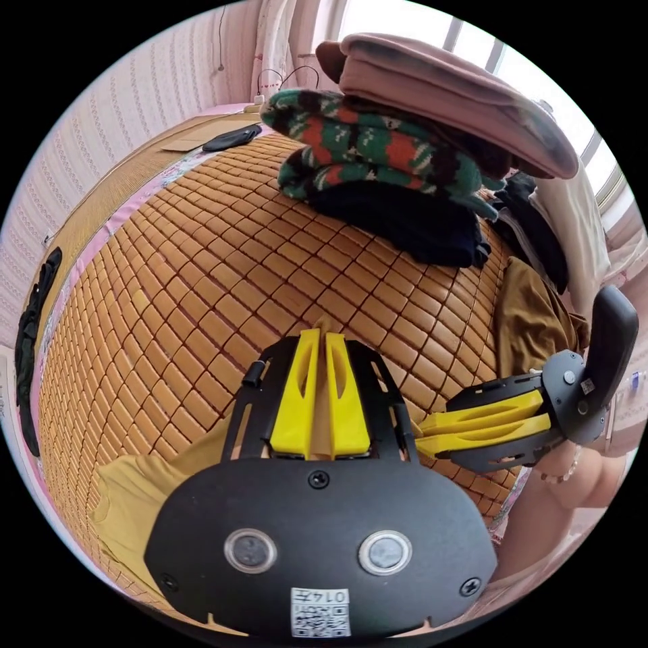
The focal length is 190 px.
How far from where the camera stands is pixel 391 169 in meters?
0.17

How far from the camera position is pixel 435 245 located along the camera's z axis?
217 millimetres

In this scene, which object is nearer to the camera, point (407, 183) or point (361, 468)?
point (361, 468)

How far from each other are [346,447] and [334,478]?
0.02 m

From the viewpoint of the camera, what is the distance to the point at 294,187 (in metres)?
0.24

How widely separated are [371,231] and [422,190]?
93mm

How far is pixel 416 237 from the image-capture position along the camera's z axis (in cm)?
22.1

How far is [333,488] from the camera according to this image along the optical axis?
4.3 centimetres

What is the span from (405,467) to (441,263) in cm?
27.2

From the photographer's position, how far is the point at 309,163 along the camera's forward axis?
20.7cm

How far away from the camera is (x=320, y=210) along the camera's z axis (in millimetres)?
246

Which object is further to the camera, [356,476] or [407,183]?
[407,183]

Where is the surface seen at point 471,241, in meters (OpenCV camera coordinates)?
(0.213, -0.131, 0.209)

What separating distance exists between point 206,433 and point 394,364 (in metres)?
0.21

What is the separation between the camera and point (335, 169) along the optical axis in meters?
0.20

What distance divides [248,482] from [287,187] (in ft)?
1.12

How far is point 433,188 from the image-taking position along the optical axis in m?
0.17

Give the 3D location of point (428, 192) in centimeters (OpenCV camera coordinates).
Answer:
(12.9, -17.4, 17.9)

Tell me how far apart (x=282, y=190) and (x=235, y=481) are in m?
0.35

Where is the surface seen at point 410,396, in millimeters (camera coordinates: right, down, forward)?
(90, 70, 183)
